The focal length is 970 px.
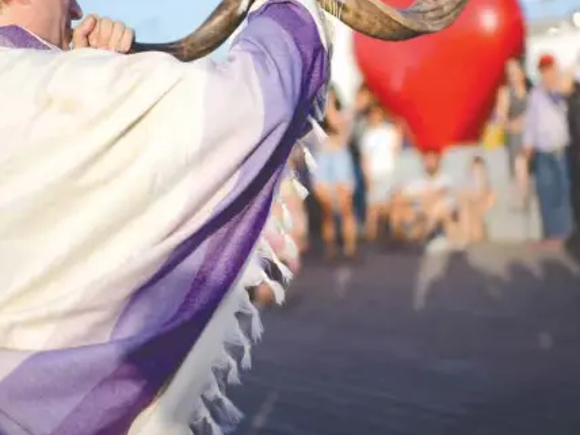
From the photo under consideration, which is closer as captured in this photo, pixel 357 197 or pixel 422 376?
pixel 422 376

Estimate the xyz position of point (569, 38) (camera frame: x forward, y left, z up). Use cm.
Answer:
(2002, -571, 366)

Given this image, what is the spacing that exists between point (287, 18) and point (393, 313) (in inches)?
240

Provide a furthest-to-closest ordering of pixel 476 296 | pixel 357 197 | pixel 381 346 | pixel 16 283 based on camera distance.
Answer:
pixel 357 197, pixel 476 296, pixel 381 346, pixel 16 283

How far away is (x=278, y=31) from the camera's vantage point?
1.98 metres

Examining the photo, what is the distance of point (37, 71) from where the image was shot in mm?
1898

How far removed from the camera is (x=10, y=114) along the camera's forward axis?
189cm

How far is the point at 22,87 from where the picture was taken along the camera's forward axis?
189 centimetres

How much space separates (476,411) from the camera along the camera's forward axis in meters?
4.91

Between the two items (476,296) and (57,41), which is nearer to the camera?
(57,41)

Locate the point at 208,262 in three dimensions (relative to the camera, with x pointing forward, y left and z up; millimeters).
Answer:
(2018, 170, -92)

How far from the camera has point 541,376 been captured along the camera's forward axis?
5467 millimetres

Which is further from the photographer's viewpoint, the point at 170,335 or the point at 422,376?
the point at 422,376

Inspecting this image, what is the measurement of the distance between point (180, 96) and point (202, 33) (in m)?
0.51

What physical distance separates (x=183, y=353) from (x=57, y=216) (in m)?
0.39

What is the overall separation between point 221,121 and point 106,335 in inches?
19.4

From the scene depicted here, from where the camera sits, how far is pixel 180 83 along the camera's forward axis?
1868 millimetres

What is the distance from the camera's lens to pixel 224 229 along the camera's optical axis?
2.03 m

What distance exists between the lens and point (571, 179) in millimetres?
10314

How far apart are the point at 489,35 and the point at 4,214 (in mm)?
15146

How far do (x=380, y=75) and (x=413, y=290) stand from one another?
8.99 m

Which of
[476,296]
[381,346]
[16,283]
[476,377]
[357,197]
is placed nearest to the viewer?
[16,283]

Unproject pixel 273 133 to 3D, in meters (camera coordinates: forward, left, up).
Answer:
(1.96, 0.03, 0.17)
